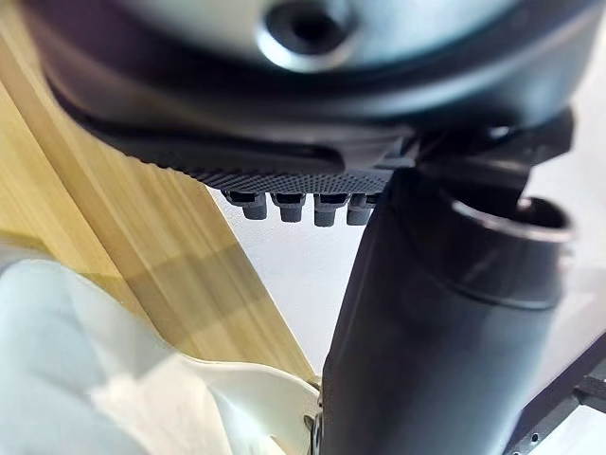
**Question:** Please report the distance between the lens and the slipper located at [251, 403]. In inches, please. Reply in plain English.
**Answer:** The range from the camera to the slipper located at [251, 403] is 7.4 in.

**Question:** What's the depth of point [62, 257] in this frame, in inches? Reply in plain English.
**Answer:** From the lens, point [62, 257] is about 5.8 in away.

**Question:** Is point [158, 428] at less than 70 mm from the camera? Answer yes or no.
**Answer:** no

